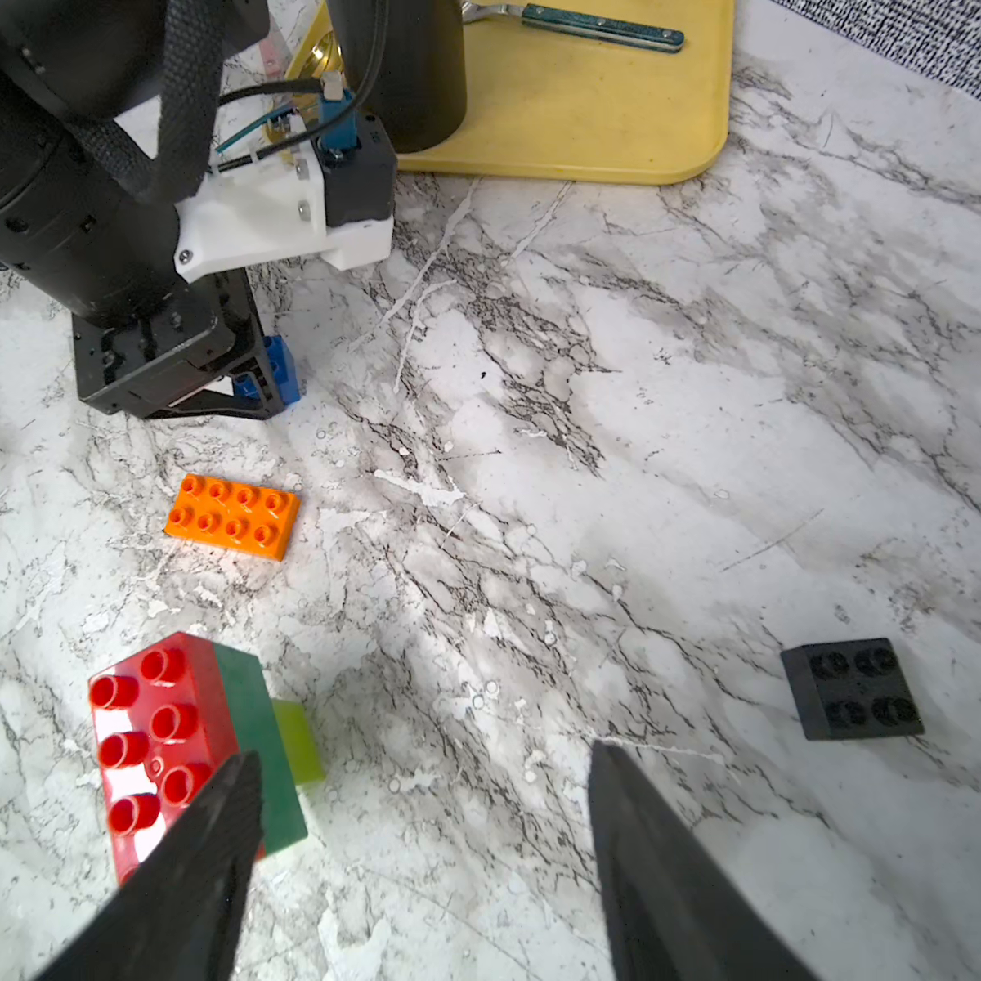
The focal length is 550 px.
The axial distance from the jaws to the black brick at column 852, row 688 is 8.9 centimetres.
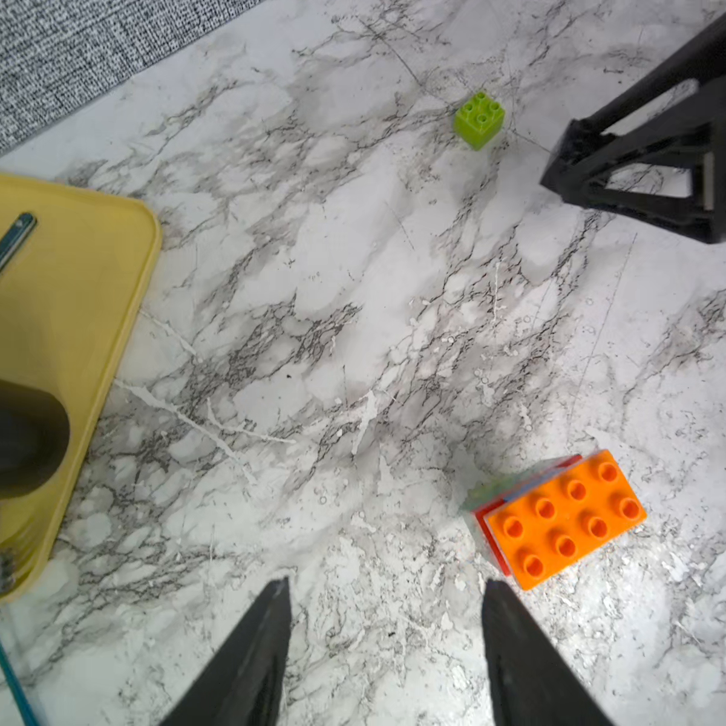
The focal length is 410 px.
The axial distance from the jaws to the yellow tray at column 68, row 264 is 26.9 centimetres.
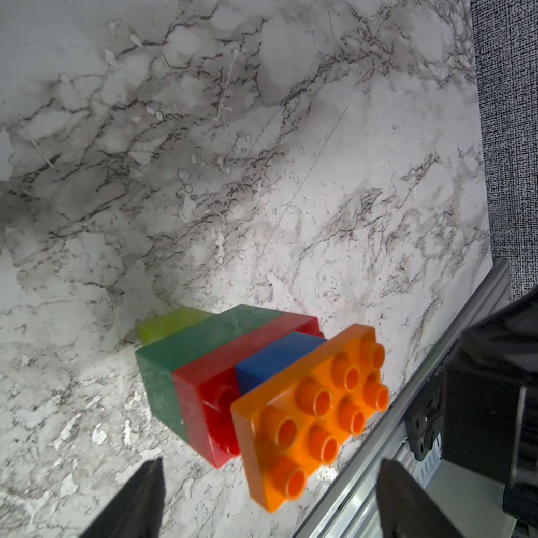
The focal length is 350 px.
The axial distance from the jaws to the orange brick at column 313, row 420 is 1.7 centimetres.
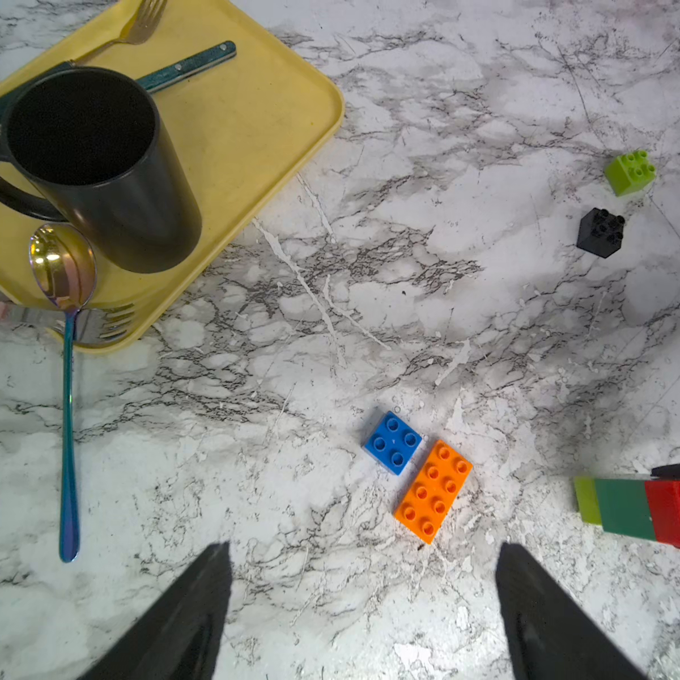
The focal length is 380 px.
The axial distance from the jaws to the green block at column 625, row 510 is 10.3 centimetres.
